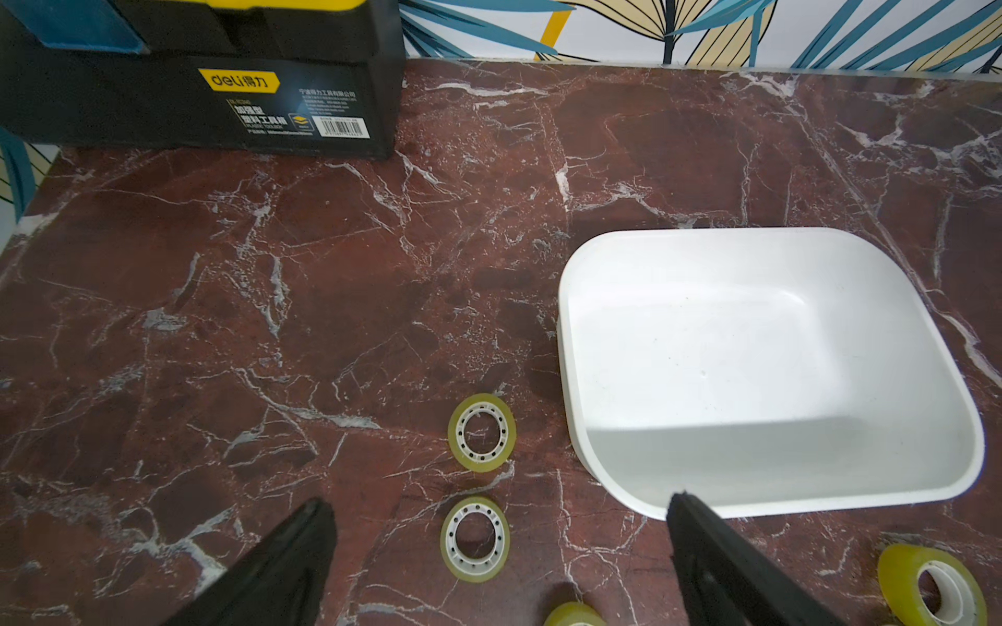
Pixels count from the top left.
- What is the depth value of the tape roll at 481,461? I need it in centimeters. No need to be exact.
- ~23 cm
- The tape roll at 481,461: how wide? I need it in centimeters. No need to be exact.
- ~5 cm
